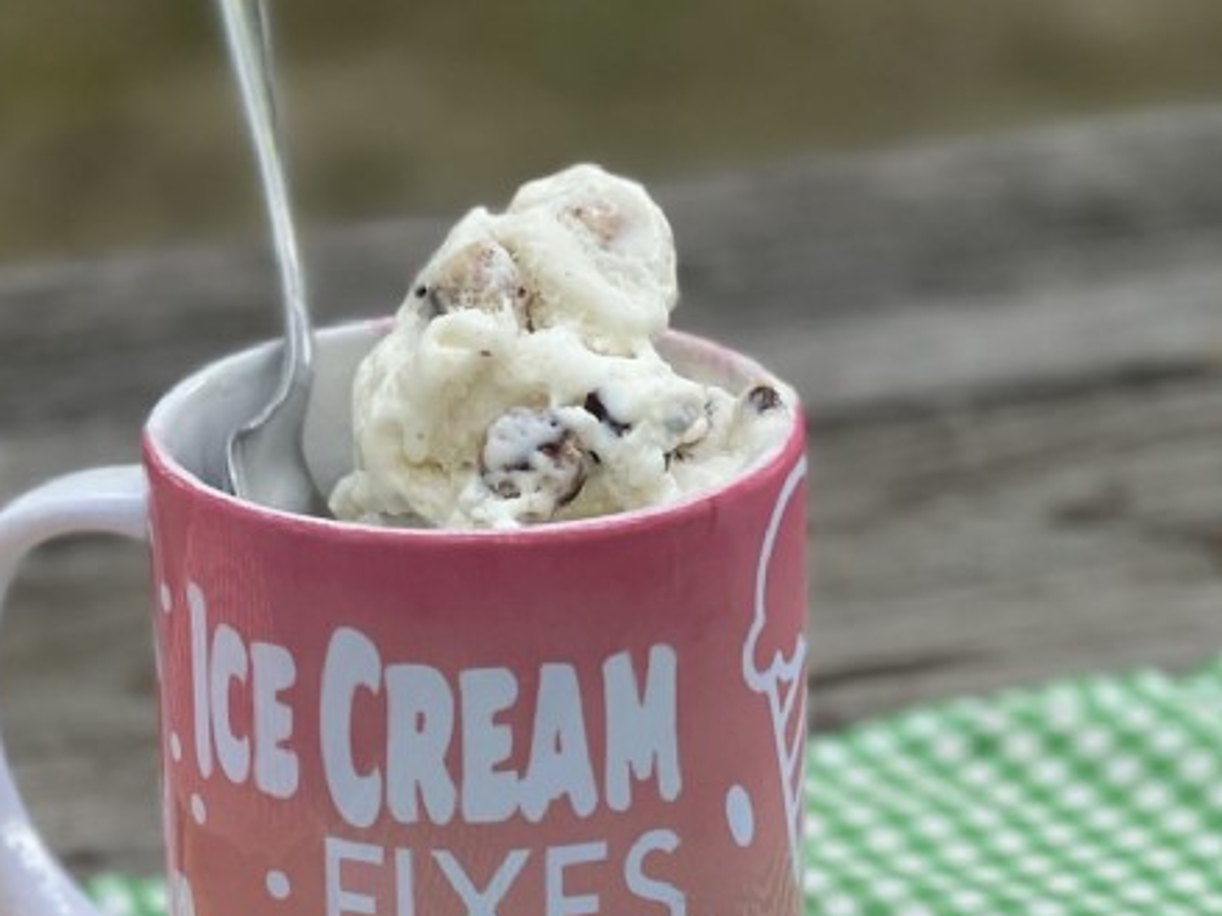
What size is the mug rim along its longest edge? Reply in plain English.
8 cm end to end.
